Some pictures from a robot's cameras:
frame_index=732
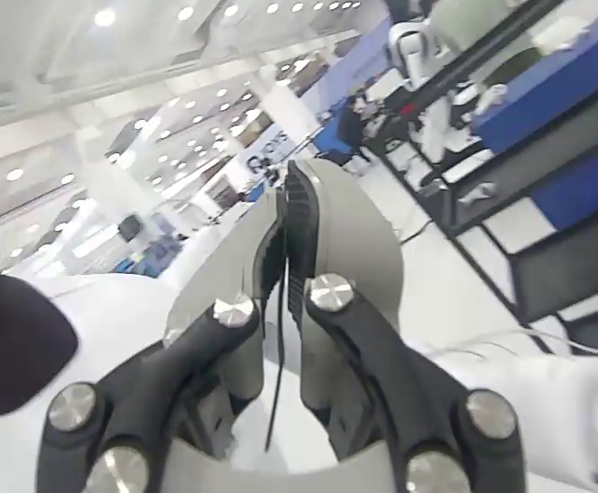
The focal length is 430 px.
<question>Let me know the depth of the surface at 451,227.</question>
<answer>1305 mm.</answer>
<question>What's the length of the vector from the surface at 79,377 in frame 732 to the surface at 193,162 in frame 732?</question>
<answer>5872 mm.</answer>
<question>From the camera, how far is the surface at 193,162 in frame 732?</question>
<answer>5860 mm.</answer>
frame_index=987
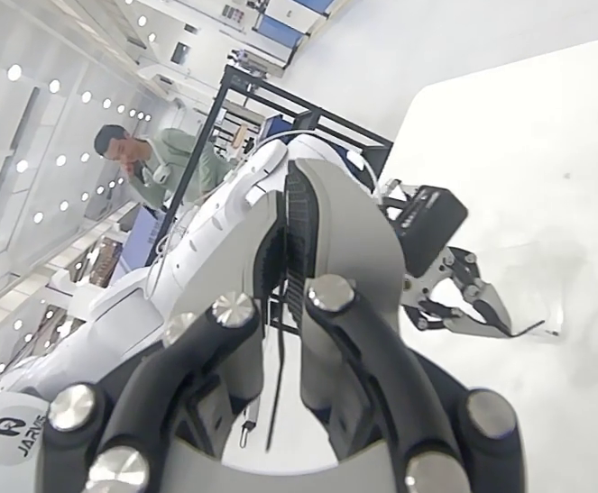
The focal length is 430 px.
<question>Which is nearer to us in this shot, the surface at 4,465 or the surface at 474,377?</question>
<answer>The surface at 4,465.</answer>
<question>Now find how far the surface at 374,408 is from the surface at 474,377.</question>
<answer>510 mm.</answer>
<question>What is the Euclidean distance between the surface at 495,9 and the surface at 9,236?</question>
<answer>6276 mm.</answer>
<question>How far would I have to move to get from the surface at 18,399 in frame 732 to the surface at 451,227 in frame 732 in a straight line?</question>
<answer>1243 mm.</answer>
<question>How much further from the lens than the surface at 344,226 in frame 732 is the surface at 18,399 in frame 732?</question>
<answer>132 mm.</answer>
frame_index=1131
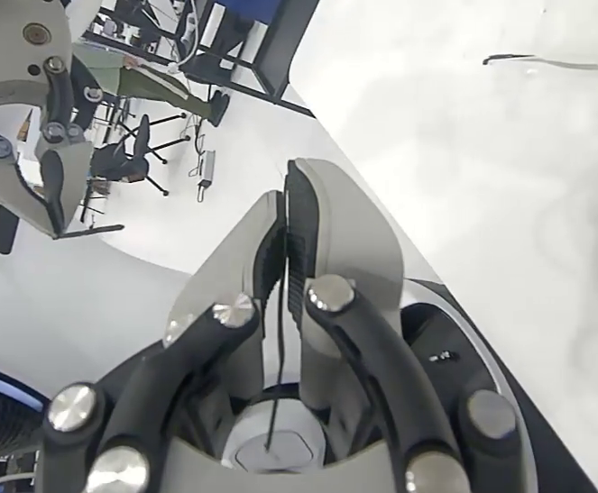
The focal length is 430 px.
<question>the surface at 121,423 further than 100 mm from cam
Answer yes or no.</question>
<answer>No.</answer>
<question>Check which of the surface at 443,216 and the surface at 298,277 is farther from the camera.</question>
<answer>The surface at 443,216.</answer>
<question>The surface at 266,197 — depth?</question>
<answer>119 mm.</answer>
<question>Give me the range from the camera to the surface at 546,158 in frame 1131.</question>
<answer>371 mm.</answer>
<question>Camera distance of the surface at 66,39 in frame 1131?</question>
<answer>191 mm.</answer>
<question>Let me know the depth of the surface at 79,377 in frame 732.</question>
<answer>256 mm.</answer>
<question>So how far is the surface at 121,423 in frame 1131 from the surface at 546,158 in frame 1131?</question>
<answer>400 mm.</answer>
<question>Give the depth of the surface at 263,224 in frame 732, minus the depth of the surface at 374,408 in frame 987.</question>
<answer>37 mm.</answer>
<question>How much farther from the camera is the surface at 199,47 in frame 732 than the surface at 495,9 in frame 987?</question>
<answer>3599 mm.</answer>
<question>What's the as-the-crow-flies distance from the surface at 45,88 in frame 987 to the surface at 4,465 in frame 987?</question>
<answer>6220 mm.</answer>
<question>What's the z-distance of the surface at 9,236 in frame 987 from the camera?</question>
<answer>5751 mm.</answer>
